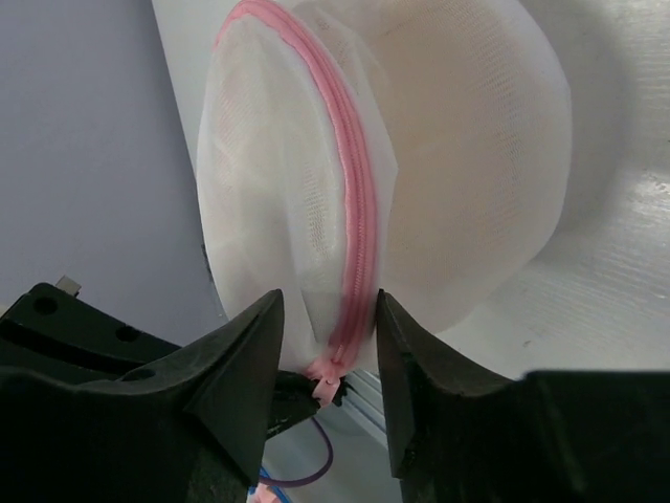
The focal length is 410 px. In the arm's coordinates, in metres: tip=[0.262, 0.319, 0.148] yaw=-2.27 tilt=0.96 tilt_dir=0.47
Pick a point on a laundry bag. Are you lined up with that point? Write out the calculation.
Laundry bag: pixel (389, 173)
Spot straight below the gripper: (328, 300)
Error right in the image ≈ 0.003 m
Error up in the image ≈ 0.043 m
Image right, in the arm's axes = (cos(yaw), sin(yaw)) = (cos(-2.27), sin(-2.27)) = (-0.644, -0.765)
Image up, in the arm's axes = (-sin(yaw), cos(yaw)) = (0.765, -0.644)
Move = error right · image right + error up · image up = 0.003 · (-0.644, -0.765) + 0.043 · (0.765, -0.644) = (0.031, -0.030) m
New position = tip + move = (0.262, 0.319) + (0.031, -0.030) = (0.293, 0.289) m
Length of the move = √(0.031² + (-0.030)²) = 0.043 m
Lined up (within 0.02 m)? 0.043 ≥ 0.02, so no
